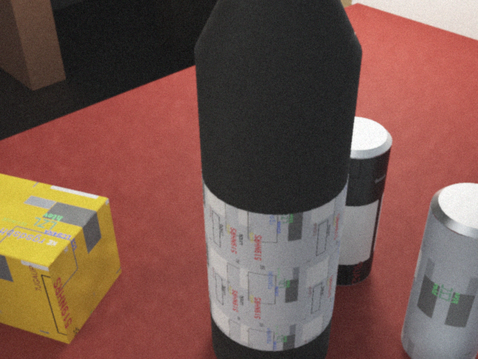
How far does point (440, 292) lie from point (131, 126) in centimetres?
43.4

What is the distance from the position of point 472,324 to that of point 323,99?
199 mm

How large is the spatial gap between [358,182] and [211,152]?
14.4 centimetres

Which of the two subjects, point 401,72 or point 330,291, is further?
point 401,72

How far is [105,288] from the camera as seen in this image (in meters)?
0.48

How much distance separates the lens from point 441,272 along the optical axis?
1.208 feet

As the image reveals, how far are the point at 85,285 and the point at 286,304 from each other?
0.17 metres

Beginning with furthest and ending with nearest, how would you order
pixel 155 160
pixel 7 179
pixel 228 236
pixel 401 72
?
pixel 401 72 → pixel 155 160 → pixel 7 179 → pixel 228 236

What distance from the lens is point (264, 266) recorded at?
1.133ft

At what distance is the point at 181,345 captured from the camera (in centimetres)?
44.4

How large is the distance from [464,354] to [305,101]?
232mm

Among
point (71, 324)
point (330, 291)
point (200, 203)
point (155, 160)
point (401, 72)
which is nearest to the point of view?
point (330, 291)

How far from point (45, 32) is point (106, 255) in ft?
5.86

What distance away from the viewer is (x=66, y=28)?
261.2 centimetres

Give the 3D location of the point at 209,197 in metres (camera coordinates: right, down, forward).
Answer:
(-0.017, 0.010, 0.343)

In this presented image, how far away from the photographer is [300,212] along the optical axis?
0.32 metres

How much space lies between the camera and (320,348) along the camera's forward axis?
411 millimetres

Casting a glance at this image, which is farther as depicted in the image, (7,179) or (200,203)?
(200,203)

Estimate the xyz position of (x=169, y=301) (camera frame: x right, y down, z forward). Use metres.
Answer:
(-0.056, 0.098, 0.479)

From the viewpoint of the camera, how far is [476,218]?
35.0cm

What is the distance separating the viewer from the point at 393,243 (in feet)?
1.74

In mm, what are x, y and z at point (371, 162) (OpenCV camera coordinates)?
(93, -12, 414)

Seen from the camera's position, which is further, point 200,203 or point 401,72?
point 401,72
